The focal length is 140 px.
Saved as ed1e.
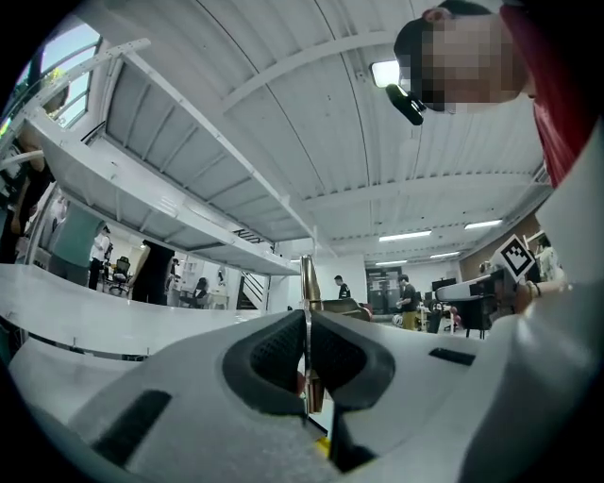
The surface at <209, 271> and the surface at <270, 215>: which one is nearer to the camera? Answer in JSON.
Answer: {"result": "surface at <270, 215>"}
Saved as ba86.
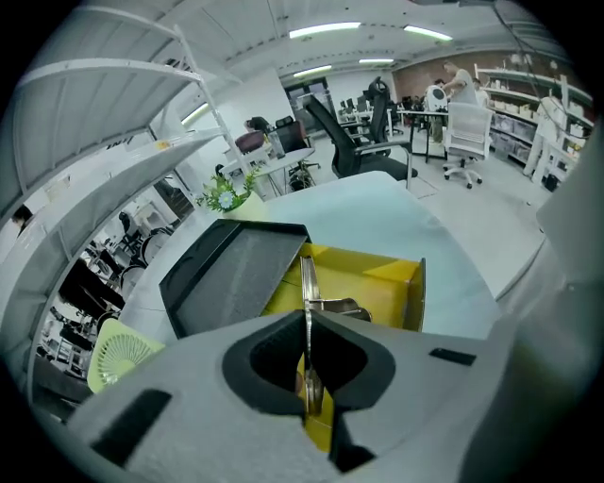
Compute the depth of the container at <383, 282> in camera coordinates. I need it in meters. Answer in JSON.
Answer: {"result_m": 0.18}
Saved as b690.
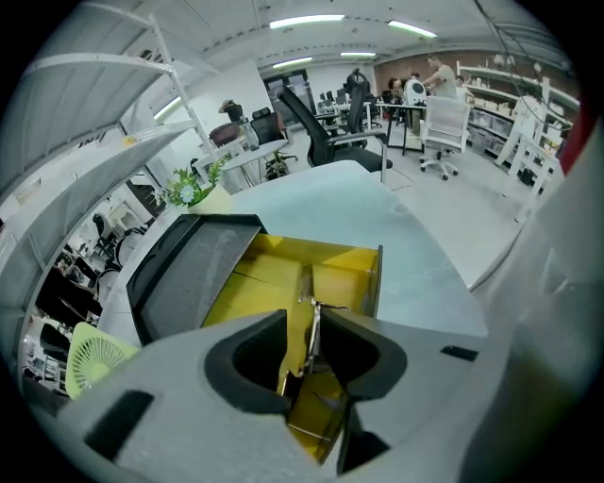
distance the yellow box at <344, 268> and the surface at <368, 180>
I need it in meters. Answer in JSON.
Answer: {"result_m": 0.24}
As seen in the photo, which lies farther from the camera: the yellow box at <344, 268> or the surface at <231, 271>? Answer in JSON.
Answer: {"result": "yellow box at <344, 268>"}
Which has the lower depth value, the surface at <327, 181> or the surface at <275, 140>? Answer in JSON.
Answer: {"result": "surface at <327, 181>"}
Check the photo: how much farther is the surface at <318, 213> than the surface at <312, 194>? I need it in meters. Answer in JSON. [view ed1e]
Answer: {"result_m": 0.58}
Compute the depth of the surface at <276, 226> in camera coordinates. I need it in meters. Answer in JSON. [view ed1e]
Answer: {"result_m": 1.43}
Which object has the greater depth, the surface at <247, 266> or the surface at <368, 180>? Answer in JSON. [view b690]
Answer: {"result": "surface at <368, 180>"}
